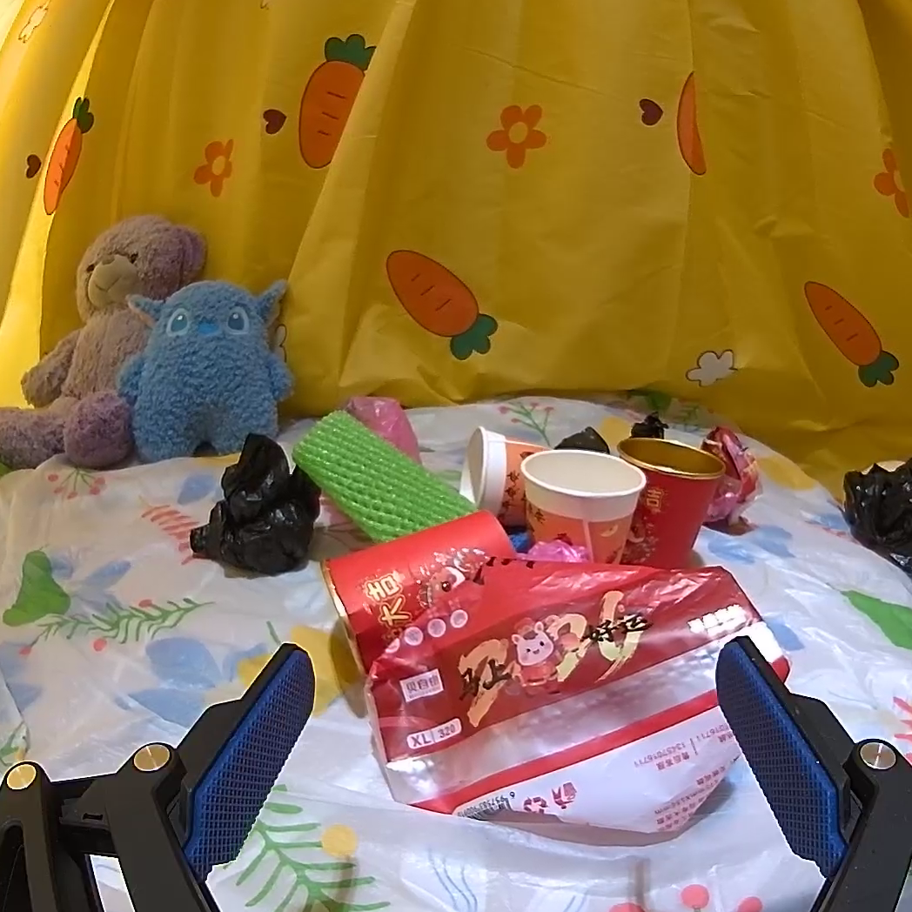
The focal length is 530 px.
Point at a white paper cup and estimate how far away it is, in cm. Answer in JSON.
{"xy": [582, 495], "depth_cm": 27.7}
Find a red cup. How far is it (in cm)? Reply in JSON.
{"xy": [384, 585], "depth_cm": 21.2}
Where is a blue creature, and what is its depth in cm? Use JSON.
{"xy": [210, 381], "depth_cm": 46.5}
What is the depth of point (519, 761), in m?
0.166
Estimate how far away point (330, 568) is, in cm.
21.5
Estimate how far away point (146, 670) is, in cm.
21.6
